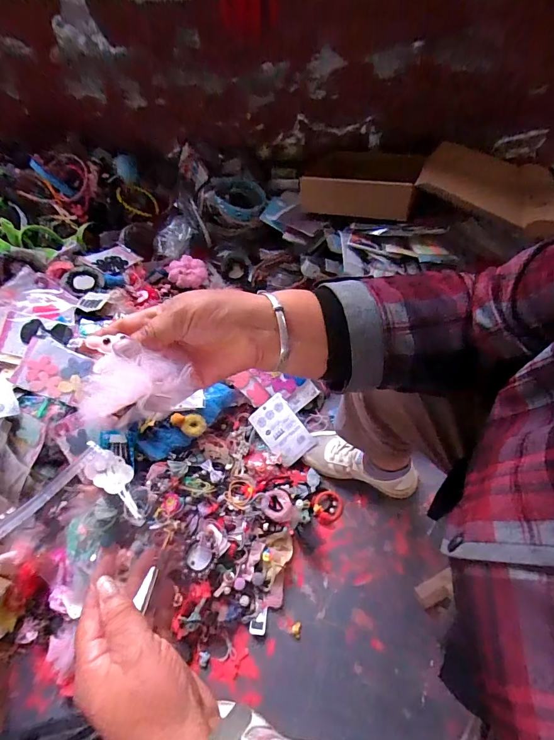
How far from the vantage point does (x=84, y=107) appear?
1.244 metres

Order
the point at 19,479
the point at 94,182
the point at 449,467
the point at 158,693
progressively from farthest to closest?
the point at 94,182
the point at 19,479
the point at 449,467
the point at 158,693

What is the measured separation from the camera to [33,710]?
24.98 inches

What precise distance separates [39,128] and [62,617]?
143.9cm

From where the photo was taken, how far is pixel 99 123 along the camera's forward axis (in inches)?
50.66

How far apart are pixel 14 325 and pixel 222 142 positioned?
988mm

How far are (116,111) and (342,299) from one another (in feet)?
4.542

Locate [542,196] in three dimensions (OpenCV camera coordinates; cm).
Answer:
(66.6, -43.4, 96.0)

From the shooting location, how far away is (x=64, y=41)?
3.576 feet

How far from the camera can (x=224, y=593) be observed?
682 mm

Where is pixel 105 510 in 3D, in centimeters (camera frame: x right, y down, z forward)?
(-31.5, 25.9, 70.4)

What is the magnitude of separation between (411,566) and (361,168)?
1068 mm

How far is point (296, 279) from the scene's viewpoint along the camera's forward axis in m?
1.058

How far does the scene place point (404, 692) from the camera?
24.65 inches

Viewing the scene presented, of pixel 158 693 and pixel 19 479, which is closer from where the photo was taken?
pixel 158 693

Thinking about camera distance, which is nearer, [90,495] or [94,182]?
[90,495]

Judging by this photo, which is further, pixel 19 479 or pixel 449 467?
pixel 19 479

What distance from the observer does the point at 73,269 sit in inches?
36.93

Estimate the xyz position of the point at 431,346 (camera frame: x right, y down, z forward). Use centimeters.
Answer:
(12.6, -1.9, 31.1)

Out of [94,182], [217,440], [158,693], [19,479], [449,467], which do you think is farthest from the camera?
[94,182]

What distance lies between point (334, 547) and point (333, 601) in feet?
0.292

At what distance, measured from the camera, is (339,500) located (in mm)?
779
